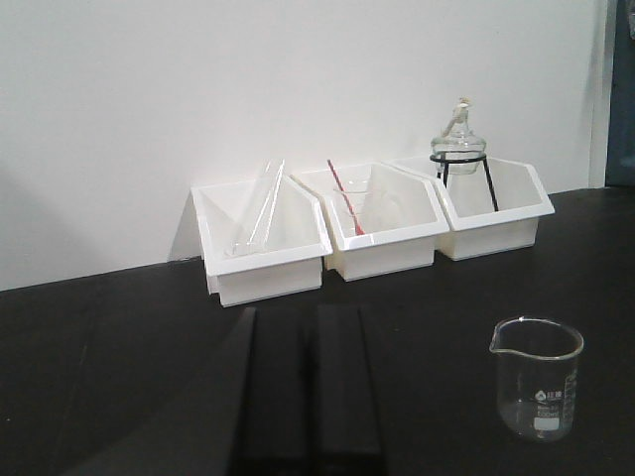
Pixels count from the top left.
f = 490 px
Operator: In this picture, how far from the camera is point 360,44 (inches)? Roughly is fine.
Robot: 31 inches
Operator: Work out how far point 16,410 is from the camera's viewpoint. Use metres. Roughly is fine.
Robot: 0.44 metres
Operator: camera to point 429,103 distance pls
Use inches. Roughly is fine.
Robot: 33 inches
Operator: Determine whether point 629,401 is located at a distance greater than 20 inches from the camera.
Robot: no
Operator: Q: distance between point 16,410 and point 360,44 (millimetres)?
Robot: 657 millimetres
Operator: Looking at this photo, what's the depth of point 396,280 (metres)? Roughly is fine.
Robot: 0.63 metres
